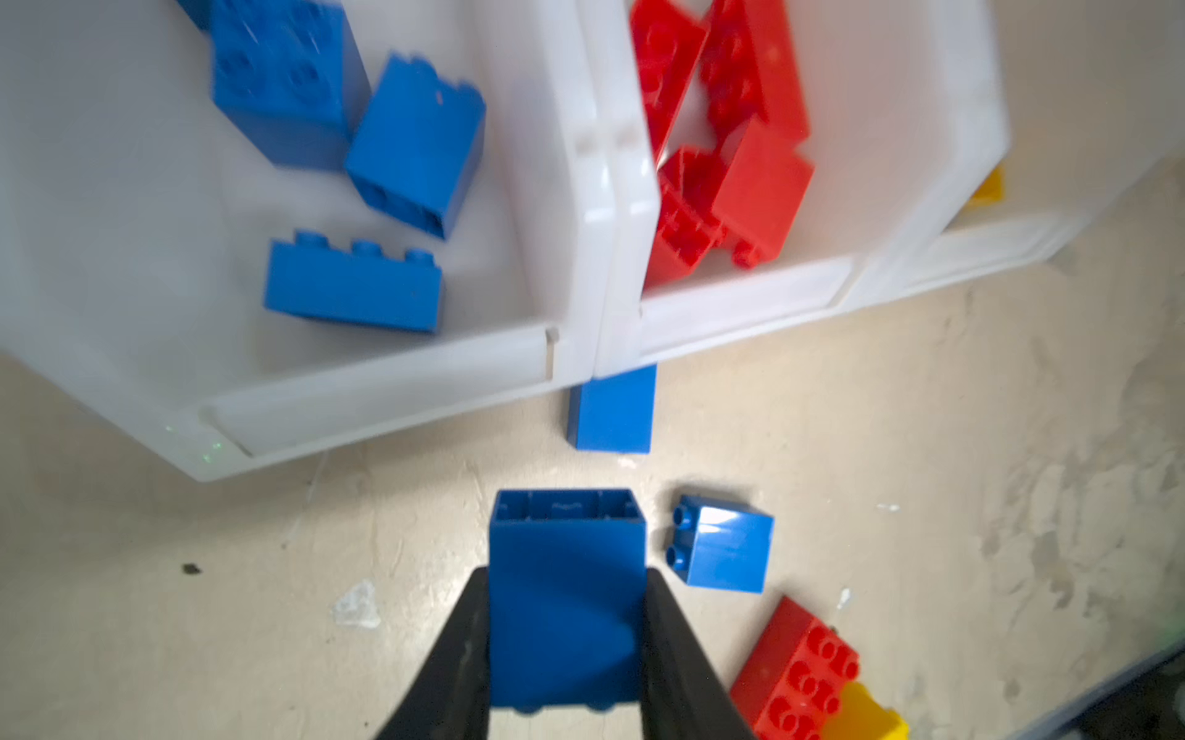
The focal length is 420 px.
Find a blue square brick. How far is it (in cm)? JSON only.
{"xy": [290, 75], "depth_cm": 11.4}
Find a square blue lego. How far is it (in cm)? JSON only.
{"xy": [565, 538], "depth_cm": 8.2}
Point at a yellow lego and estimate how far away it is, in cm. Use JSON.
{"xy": [866, 713], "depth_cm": 18.2}
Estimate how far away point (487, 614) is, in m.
0.080
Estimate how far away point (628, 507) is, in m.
0.091
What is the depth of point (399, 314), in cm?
12.6
